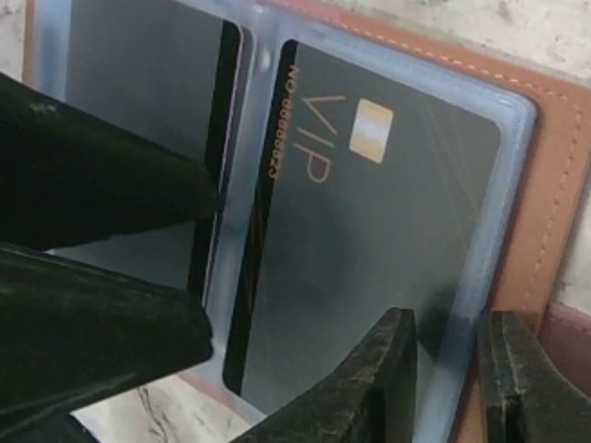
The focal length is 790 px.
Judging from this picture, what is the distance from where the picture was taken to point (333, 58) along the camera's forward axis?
0.520 ft

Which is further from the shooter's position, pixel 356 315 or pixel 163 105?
pixel 163 105

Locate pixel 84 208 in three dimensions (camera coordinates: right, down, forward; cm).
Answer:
(-4.3, -0.3, 18.2)

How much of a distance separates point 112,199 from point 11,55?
0.090 metres

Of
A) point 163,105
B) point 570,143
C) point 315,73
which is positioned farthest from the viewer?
point 163,105

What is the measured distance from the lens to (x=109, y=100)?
8.08 inches

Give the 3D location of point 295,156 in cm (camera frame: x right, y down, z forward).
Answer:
(0.1, -1.4, 16.9)

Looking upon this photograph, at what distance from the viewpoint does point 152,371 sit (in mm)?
152

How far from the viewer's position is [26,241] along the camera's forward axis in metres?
0.187

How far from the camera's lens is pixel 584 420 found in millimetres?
86

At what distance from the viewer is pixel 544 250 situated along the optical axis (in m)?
0.138

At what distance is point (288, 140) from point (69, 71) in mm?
71

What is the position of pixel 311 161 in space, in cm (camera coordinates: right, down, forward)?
(0.4, -1.2, 16.6)

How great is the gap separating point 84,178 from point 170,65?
1.28 inches

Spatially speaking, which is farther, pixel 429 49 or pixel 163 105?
pixel 163 105

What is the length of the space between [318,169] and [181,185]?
3.2 cm

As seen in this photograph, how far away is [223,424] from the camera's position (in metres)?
0.216

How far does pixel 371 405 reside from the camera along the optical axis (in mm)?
98

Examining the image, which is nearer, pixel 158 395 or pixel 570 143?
pixel 570 143

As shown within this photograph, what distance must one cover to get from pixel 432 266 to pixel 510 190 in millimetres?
23

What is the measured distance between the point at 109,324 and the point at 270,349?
0.050 meters

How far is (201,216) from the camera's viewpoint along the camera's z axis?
0.185m

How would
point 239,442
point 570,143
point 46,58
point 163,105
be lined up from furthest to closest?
point 46,58
point 163,105
point 570,143
point 239,442
